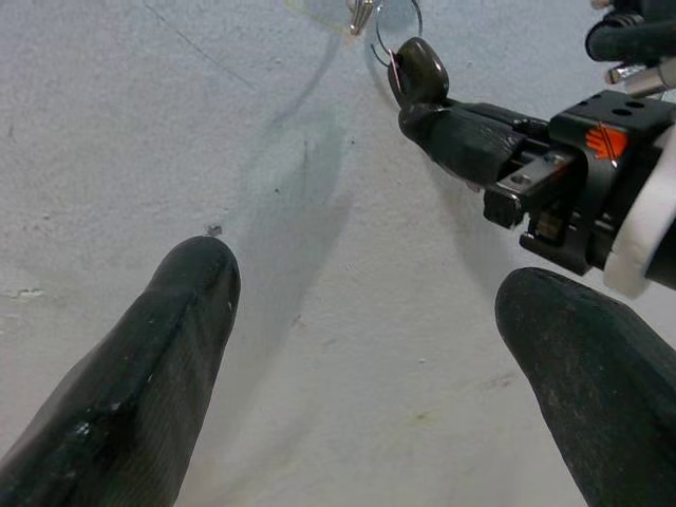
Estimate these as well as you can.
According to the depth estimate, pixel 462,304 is 13 inches from the camera.
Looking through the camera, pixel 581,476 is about 3 inches away.
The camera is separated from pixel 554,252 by 6 inches.
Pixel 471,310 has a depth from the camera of 13 inches.
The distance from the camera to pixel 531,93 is 10 inches.
